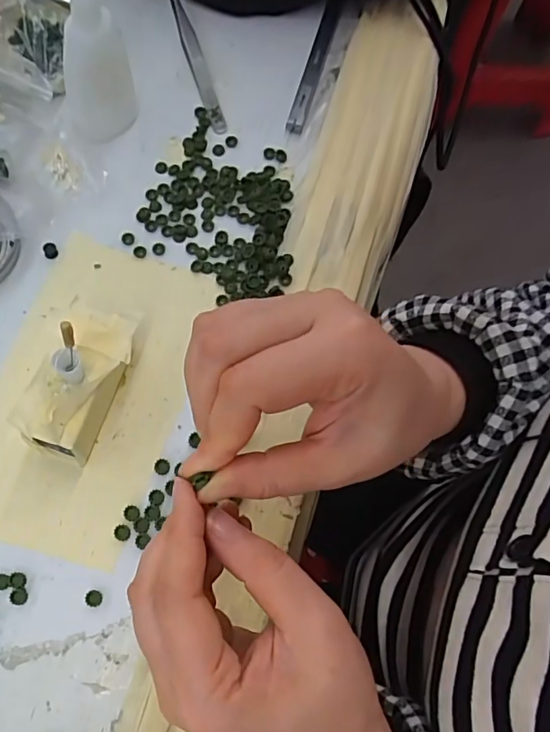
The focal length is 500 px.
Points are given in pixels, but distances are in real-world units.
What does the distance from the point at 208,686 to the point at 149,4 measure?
0.466m

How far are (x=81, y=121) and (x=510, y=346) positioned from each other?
0.305 meters

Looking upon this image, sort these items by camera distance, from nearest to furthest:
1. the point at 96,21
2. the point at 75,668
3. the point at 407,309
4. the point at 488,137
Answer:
the point at 75,668, the point at 407,309, the point at 96,21, the point at 488,137

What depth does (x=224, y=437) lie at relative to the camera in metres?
0.179

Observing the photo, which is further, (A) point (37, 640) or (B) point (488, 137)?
(B) point (488, 137)

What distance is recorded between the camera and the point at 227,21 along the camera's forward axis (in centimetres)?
43.4

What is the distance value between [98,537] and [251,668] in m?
0.128

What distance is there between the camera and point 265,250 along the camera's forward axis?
0.340 m

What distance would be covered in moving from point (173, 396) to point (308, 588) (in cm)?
15.6

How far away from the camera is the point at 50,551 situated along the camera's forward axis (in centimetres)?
24.3

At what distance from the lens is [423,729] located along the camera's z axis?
19.5 centimetres

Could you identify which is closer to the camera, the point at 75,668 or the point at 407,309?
the point at 75,668

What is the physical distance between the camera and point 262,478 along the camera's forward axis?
187 millimetres

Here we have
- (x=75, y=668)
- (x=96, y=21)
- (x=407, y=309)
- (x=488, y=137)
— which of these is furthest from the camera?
(x=488, y=137)

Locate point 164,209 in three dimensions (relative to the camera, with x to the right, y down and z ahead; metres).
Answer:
(-0.079, -0.093, 0.352)

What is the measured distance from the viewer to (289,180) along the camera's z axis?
37.5 cm

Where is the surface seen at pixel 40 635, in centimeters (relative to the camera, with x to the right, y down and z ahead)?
(-12.5, 14.3, 22.4)

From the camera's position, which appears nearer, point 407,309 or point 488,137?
point 407,309

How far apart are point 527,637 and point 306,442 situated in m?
0.107

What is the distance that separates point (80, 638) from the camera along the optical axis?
8.92 inches

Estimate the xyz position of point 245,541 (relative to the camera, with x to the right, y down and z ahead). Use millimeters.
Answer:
(-13, 69, 180)

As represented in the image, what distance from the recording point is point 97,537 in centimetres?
25.1
